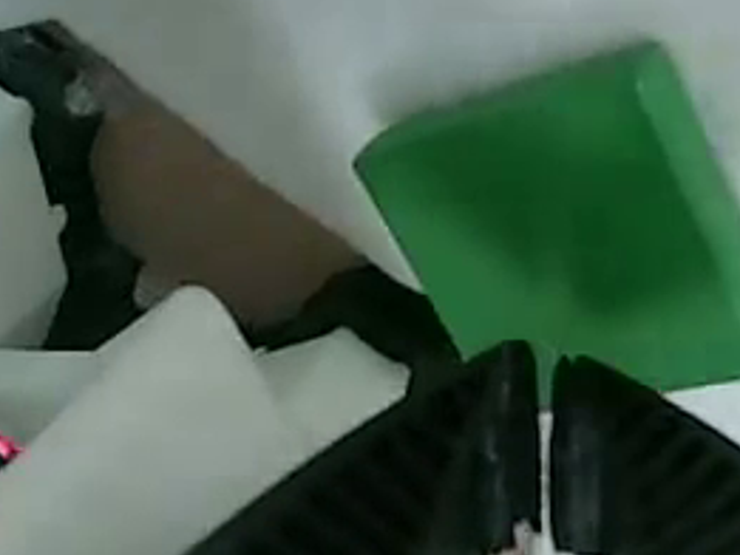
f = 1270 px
1. What's the distance to the surface at (316, 216) from the camera position (centimetres)?
Approx. 14.8cm
2. what depth is the surface at (72, 18) at
Measure in centimetres.
Approx. 14.8cm
3. The surface at (506, 114) — depth (centimetres)?
Approx. 12.1cm
4. For this photo, is the surface at (265, 244) or the surface at (664, 451) closer to the camera?
The surface at (664, 451)
